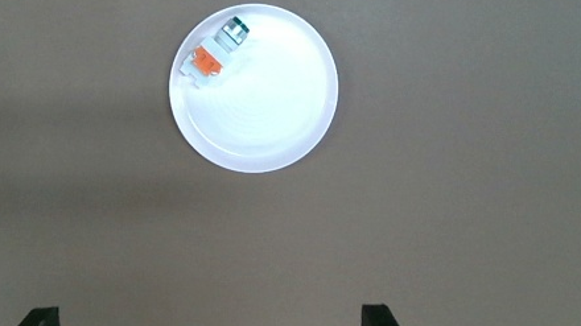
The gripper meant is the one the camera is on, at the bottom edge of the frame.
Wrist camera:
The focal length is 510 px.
Can you confirm the white plate near (275,122) lies to the right of the end effector?
A) No B) Yes
B)
Tell me how much farther the gripper must advance to line up with the white plate near (275,122).
A) 198mm B) 421mm C) 289mm D) 136mm
B)
wrist camera: gripper needs up or down to point at the white plate near (275,122)?
A) down B) up
B)
